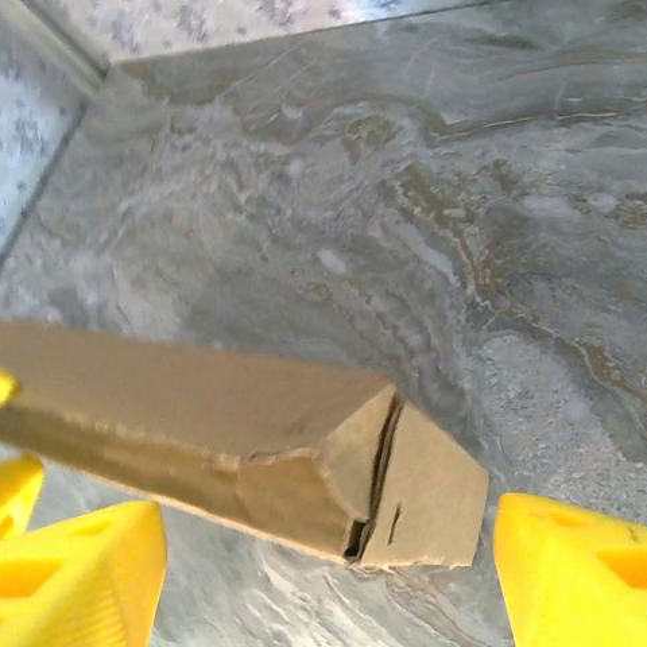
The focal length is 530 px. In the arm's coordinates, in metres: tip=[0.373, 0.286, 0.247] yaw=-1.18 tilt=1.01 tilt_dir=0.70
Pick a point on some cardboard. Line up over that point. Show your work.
Cardboard: at (309, 457)
Where the gripper would land: (521, 577)
Offset right in the image ≈ -0.021 m
Offset up in the image ≈ 0.022 m
Image right, in the arm's axes = (cos(yaw), sin(yaw)) = (cos(-1.18), sin(-1.18)) = (0.381, -0.925)
Image up, in the arm's axes = (-sin(yaw), cos(yaw)) = (0.925, 0.381)
Move = offset right * image right + offset up * image up = -0.021 * (0.381, -0.925) + 0.022 * (0.925, 0.381) = (0.012, 0.028) m
Goal = tip + move = (0.373, 0.286) + (0.012, 0.028) = (0.385, 0.314) m
Distance to move = sqrt(0.012^2 + 0.028^2) = 0.030 m
Lined up before the move (within 0.02 m)? 0.030 >= 0.02, so no
